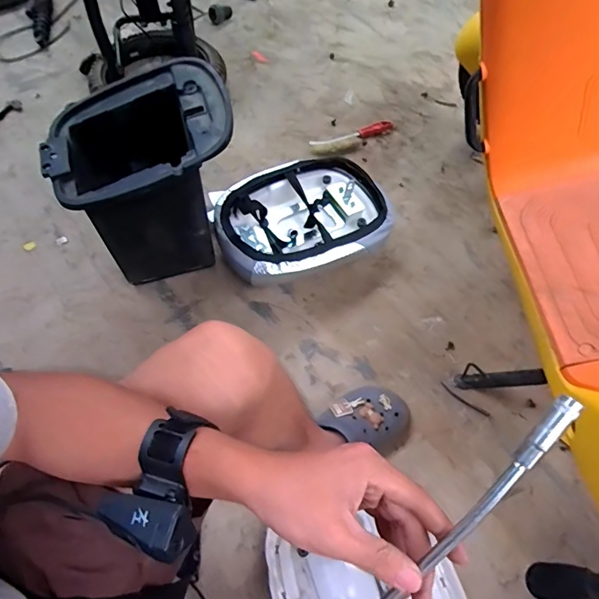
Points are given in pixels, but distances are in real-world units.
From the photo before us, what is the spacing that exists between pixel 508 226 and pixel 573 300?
16.9 cm

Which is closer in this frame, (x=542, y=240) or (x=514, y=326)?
(x=542, y=240)

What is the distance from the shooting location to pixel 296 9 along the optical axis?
4.411 ft

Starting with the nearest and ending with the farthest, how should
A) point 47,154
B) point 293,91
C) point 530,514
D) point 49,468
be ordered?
point 49,468 < point 47,154 < point 530,514 < point 293,91

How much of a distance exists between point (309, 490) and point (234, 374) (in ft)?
0.464

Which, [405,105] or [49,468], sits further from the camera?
[405,105]

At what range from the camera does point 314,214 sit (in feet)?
2.956

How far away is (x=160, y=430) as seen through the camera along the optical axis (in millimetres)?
319

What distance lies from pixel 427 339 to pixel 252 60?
913 mm

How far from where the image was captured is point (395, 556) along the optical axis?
0.268 m

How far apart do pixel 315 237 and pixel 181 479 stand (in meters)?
0.659

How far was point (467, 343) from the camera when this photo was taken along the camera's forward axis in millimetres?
867

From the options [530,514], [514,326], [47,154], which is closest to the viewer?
[47,154]

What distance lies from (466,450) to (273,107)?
3.076 feet

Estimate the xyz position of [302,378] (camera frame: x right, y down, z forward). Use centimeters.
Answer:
(0.5, 15.1, 83.3)

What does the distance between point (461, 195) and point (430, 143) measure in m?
0.178

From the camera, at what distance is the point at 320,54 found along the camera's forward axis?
1271mm

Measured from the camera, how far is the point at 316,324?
88.5cm

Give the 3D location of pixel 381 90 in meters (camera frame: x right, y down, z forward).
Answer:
(0.230, -0.590, 1.241)

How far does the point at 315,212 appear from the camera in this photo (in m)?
0.892

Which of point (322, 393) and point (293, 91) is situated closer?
point (322, 393)

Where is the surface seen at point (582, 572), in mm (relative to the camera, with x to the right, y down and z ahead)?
(227, 219, 349)

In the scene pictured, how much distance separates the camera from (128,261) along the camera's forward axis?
0.791 metres
